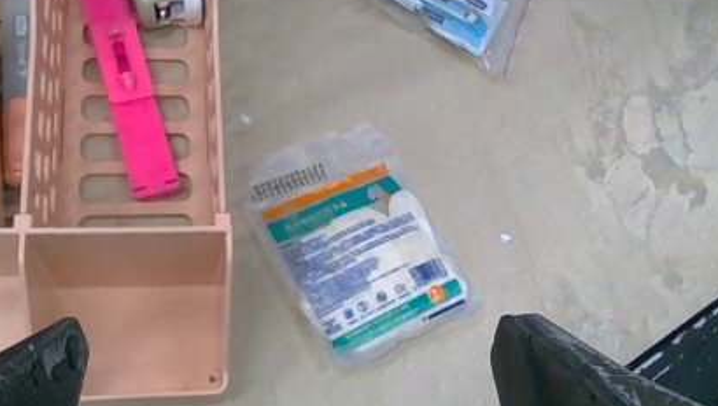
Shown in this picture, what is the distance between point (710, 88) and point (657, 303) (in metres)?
0.166

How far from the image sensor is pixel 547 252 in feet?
1.453

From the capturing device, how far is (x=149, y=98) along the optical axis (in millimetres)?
406

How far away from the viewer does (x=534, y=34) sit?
49.9 centimetres

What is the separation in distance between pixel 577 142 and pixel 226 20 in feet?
0.753

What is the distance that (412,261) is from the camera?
409mm

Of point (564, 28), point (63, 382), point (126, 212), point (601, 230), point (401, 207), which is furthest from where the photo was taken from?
point (564, 28)

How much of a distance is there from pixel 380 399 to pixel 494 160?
16.1 centimetres

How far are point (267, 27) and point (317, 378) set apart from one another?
8.34 inches

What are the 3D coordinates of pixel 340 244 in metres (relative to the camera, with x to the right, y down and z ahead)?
(-0.010, 0.022, 0.408)

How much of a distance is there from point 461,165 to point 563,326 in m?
0.110

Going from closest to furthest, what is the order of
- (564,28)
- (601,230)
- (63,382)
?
(63,382), (601,230), (564,28)

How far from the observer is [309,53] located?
45.6 cm

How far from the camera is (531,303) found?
0.429 meters

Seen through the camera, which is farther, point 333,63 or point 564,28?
point 564,28

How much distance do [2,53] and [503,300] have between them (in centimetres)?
30.6

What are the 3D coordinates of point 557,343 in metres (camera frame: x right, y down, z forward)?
(0.034, 0.024, 0.130)

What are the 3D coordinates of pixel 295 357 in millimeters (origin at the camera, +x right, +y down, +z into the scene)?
(-33, 80, 389)

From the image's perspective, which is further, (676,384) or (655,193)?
(655,193)

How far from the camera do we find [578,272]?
1.453ft

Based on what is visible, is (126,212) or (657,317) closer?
(126,212)

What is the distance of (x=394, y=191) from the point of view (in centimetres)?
43.0

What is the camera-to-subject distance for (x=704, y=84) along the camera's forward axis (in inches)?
20.25
